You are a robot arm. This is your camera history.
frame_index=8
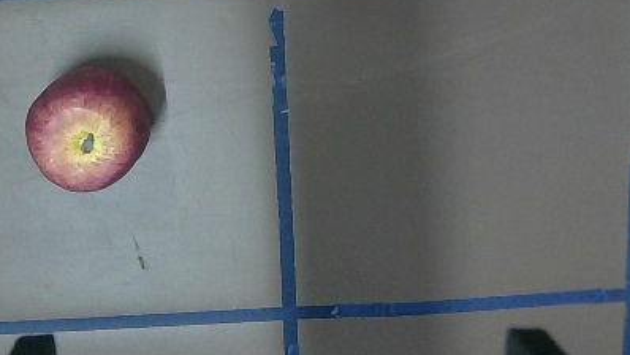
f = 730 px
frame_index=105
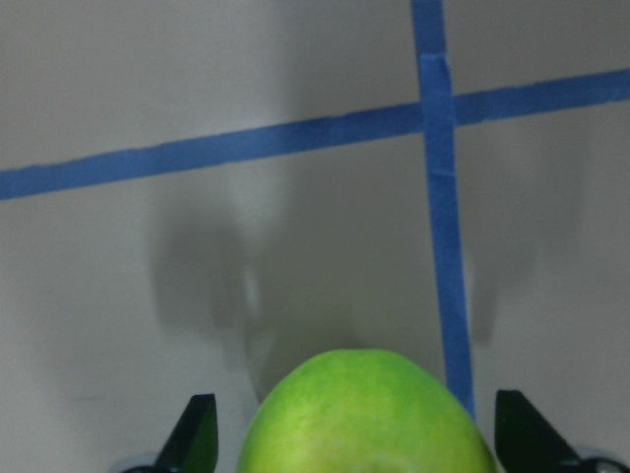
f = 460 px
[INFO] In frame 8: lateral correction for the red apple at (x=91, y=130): Left
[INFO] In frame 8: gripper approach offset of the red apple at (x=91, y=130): 0.279 m
